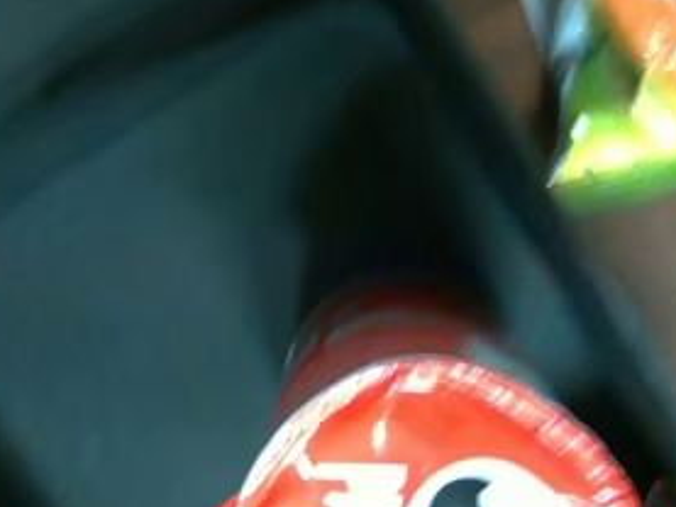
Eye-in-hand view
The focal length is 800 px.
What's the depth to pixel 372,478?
Estimated at 5.5 in.
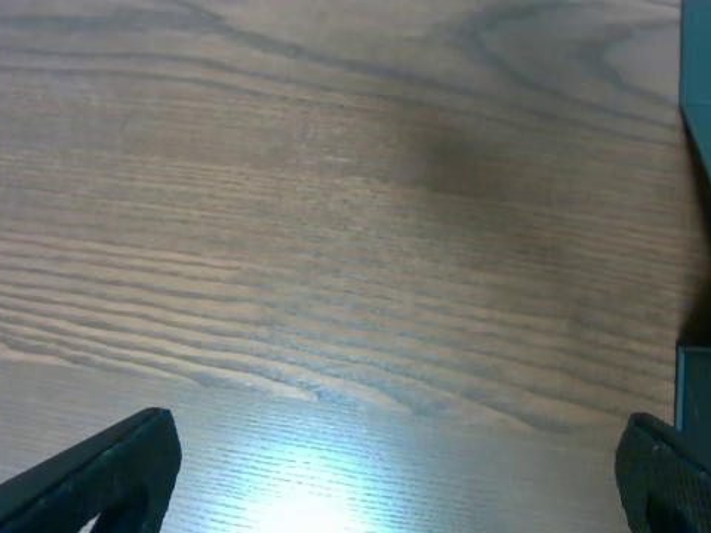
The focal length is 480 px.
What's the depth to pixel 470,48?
Estimated at 12.7 in.
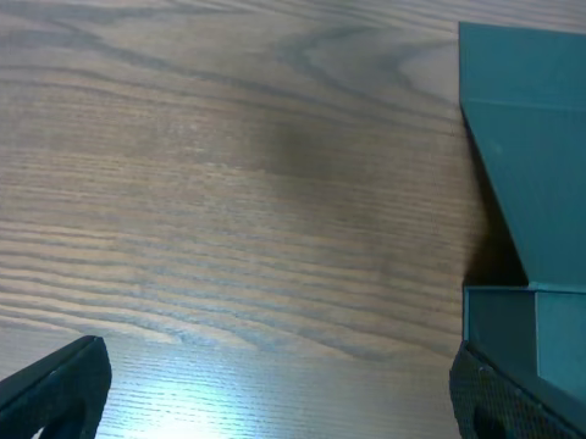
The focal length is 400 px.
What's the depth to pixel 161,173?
Estimated at 12.6 in.
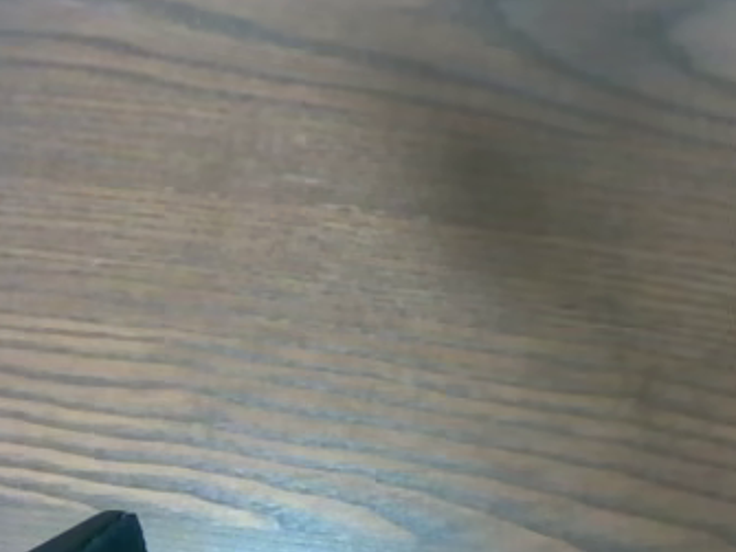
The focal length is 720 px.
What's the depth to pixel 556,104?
Estimated at 13.3 in.
